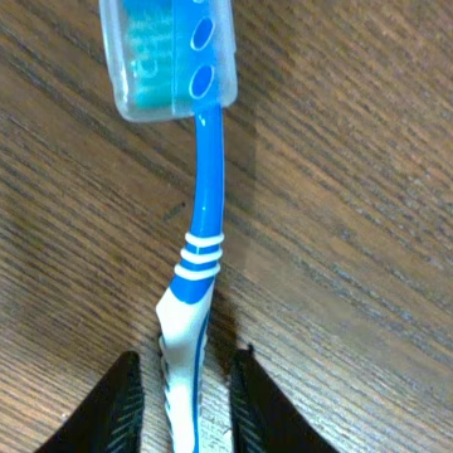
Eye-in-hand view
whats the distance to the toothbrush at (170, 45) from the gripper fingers approx 71mm
